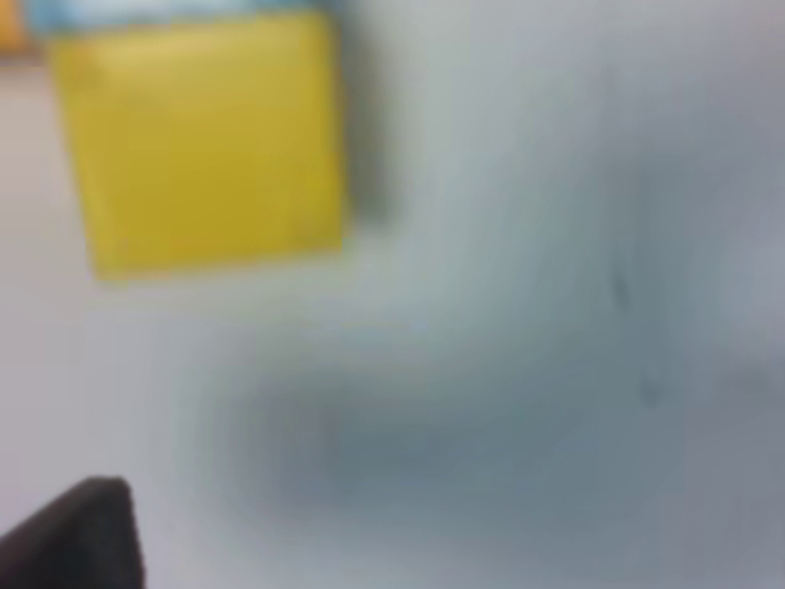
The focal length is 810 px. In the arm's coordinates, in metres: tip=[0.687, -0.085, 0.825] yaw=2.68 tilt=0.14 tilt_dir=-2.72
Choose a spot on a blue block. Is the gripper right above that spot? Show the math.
Blue block: pixel (58, 7)
Going straight down, the gripper lands at: (402, 341)
Offset right in the image ≈ -0.055 m
Offset up in the image ≈ 0.070 m
Image right, in the arm's axes = (cos(yaw), sin(yaw)) = (cos(2.68), sin(2.68)) = (-0.895, 0.445)
Image up, in the arm's axes = (-sin(yaw), cos(yaw)) = (-0.445, -0.895)
Move = offset right × image right + offset up × image up = -0.055 × (-0.895, 0.445) + 0.070 × (-0.445, -0.895) = (0.018, -0.087) m
Target = tip + move = (0.687, -0.085) + (0.018, -0.087) = (0.705, -0.172) m
Length of the move = √(0.018² + (-0.087)²) = 0.089 m
Lined up (within 0.02 m)? 0.089 ≥ 0.02, so no
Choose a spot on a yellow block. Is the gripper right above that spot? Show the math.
Yellow block: pixel (206, 127)
Going straight down, the gripper lands at: (402, 341)
Offset right in the image ≈ -0.034 m
Offset up in the image ≈ 0.053 m
Image right, in the arm's axes = (cos(yaw), sin(yaw)) = (cos(2.68), sin(2.68)) = (-0.895, 0.445)
Image up, in the arm's axes = (-sin(yaw), cos(yaw)) = (-0.445, -0.895)
Move = offset right × image right + offset up × image up = -0.034 × (-0.895, 0.445) + 0.053 × (-0.445, -0.895) = (0.007, -0.063) m
Target = tip + move = (0.687, -0.085) + (0.007, -0.063) = (0.694, -0.148) m
Length of the move = √(0.007² + (-0.063)²) = 0.063 m
Lined up (within 0.02 m)? 0.063 ≥ 0.02, so no
